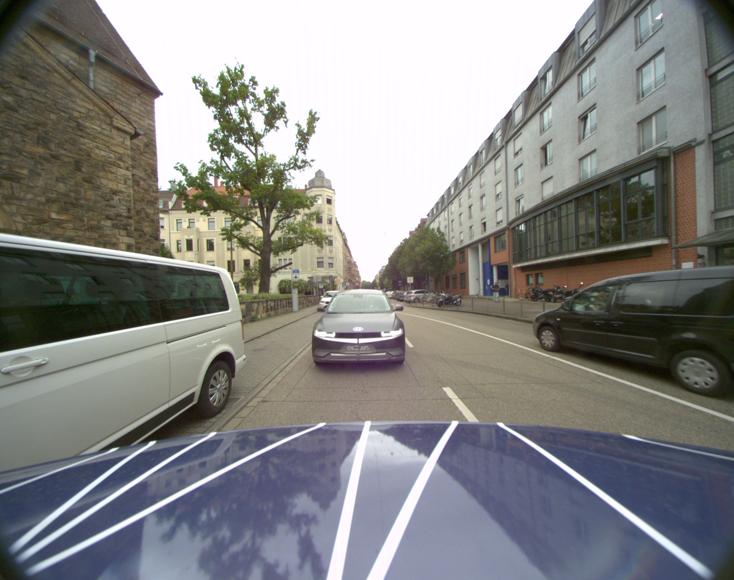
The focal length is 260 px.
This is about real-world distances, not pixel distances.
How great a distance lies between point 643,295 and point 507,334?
550 centimetres

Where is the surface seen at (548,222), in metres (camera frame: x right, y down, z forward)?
(13.07, -5.14, 18.76)

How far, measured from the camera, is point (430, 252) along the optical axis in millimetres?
36223

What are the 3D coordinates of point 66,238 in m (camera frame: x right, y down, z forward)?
(-8.18, -1.48, 6.97)

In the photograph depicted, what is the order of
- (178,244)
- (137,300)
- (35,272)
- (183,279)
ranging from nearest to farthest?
1. (35,272)
2. (137,300)
3. (183,279)
4. (178,244)

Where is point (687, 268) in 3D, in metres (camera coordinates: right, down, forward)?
(14.14, -1.07, 11.44)

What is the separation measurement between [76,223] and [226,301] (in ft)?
23.6

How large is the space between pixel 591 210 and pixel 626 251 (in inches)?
117

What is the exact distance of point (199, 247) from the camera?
42.9 metres

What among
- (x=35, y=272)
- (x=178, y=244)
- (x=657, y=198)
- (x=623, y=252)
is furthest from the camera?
(x=178, y=244)

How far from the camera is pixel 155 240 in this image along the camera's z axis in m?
11.6

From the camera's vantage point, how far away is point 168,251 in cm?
1621

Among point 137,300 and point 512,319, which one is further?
point 512,319

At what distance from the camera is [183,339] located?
275 centimetres

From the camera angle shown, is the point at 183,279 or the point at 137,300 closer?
the point at 137,300

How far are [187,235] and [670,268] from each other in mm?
53691

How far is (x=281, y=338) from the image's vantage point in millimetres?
9512

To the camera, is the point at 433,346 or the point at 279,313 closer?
the point at 433,346

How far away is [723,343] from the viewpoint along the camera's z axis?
3318 mm

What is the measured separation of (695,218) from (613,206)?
19.7 ft

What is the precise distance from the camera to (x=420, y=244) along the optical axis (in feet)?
128

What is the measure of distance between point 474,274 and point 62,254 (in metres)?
37.2

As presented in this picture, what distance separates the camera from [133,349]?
2.16 m
